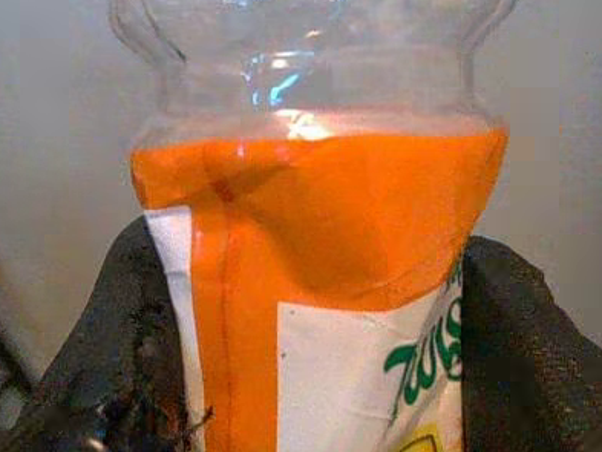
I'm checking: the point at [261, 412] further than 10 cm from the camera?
no
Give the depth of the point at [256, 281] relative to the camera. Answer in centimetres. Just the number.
6.3
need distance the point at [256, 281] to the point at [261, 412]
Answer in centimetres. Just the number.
1.5
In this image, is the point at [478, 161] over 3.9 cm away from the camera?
yes
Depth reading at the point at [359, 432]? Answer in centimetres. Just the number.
6.8
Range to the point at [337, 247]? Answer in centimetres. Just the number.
6.1
